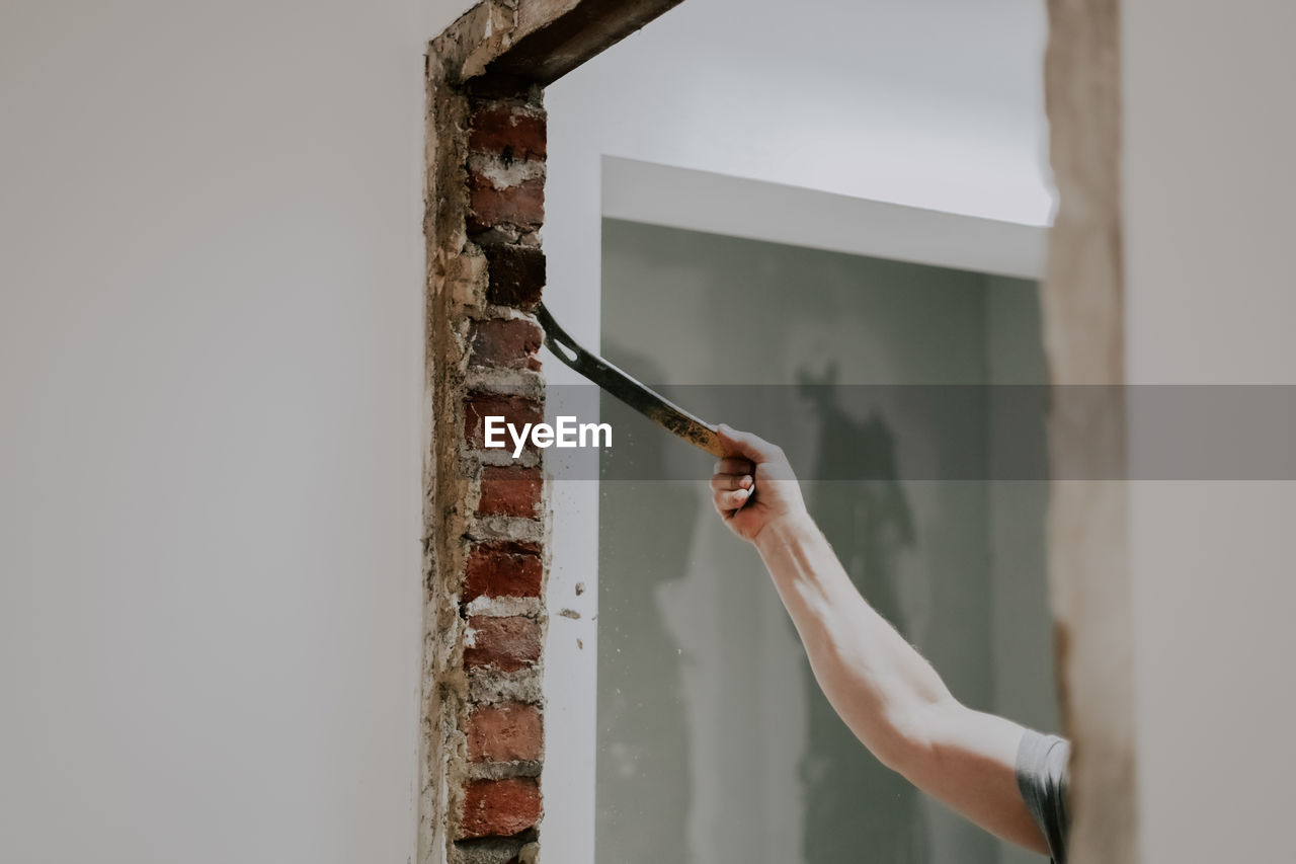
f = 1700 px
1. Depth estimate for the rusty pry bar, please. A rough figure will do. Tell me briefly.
About 1.9 m.
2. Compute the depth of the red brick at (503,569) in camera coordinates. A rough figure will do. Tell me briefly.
1.8 m, roughly.
